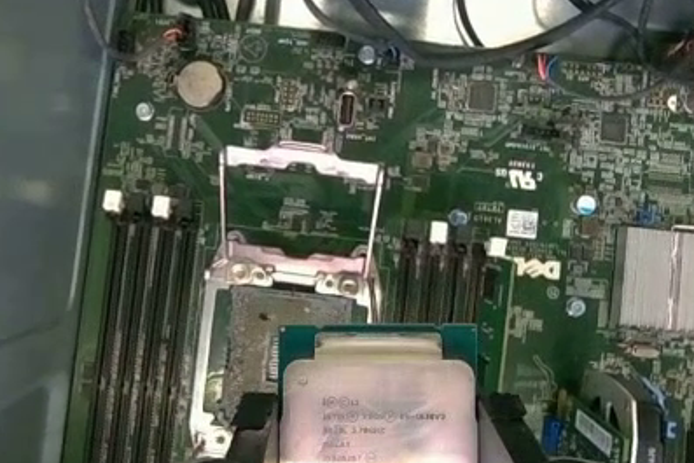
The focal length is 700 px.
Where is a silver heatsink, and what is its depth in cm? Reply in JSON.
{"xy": [675, 273], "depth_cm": 28.7}
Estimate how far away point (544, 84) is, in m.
0.30
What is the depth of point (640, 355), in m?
0.29
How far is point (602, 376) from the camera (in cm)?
25.6
